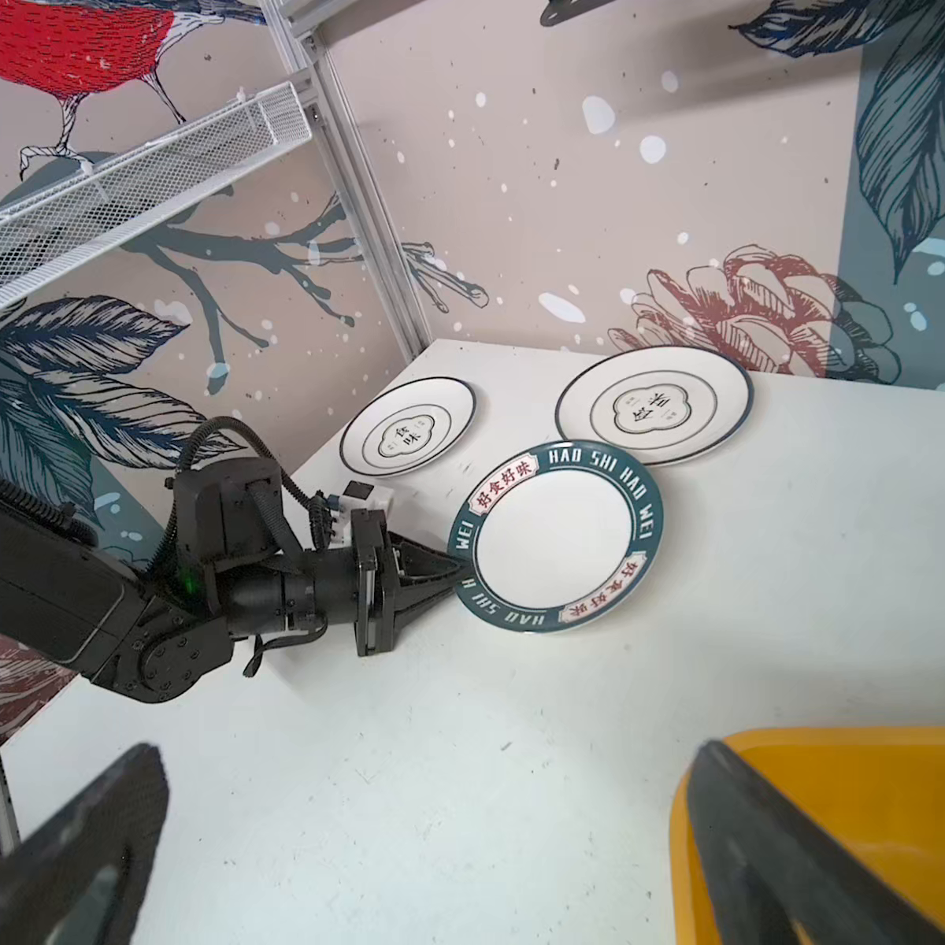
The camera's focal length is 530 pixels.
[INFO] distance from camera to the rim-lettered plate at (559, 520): 47.3 centimeters.
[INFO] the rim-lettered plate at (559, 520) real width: 17.2 centimeters.
